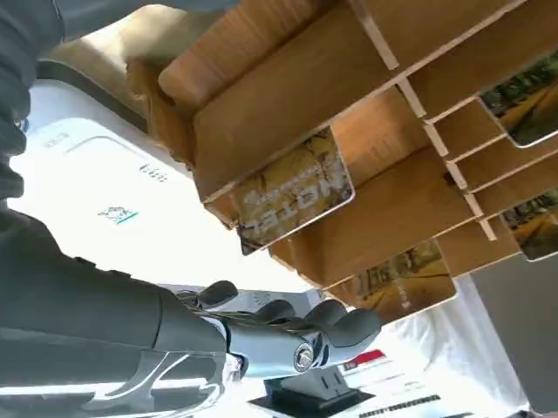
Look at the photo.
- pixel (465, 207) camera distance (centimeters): 21.1
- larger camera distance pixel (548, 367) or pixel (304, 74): pixel (548, 367)
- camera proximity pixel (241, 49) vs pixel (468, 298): pixel (241, 49)
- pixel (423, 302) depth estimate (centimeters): 20.0
